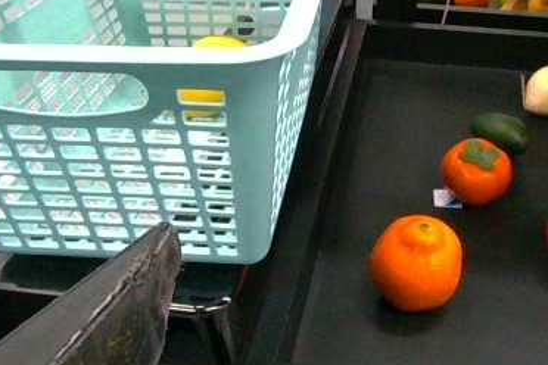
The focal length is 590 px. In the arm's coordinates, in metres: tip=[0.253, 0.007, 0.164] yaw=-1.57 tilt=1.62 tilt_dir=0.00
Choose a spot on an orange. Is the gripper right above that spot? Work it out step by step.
Orange: pixel (416, 264)
Spot straight below the gripper: below the image
Error right in the image ≈ 0.053 m
Error up in the image ≈ 0.335 m
Image right, in the arm's axes = (cos(yaw), sin(yaw)) = (cos(-1.57), sin(-1.57)) = (0.001, -1.000)
Image up, in the arm's axes = (-sin(yaw), cos(yaw)) = (1.000, 0.001)
Move = error right × image right + error up × image up = 0.053 × (0.001, -1.000) + 0.335 × (1.000, 0.001) = (0.335, -0.053) m
Goal = tip + move = (0.253, 0.007) + (0.335, -0.053) = (0.588, -0.046) m
Length of the move = √(0.335² + (-0.053)²) = 0.339 m
Lined up (within 0.02 m)? 0.339 ≥ 0.02, so no
